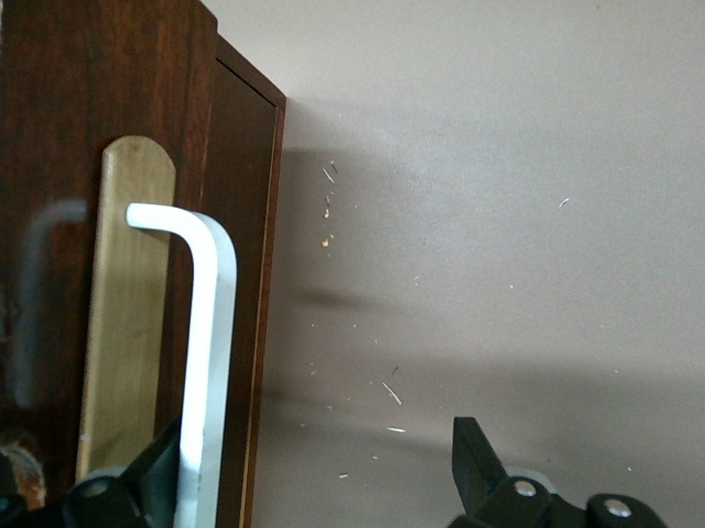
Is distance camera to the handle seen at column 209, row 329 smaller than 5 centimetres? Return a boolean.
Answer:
false
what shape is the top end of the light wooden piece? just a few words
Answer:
rounded, like an arch
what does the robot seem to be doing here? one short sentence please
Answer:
it seems to be reaching for a handle on a dark wooden door, probably to open it.
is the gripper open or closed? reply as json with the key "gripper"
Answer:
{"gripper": "open"}
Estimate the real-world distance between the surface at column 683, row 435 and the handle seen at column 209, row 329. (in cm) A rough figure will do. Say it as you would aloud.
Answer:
twenty-five centimetres
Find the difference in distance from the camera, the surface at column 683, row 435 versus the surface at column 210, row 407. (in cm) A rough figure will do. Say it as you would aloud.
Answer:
ten centimetres
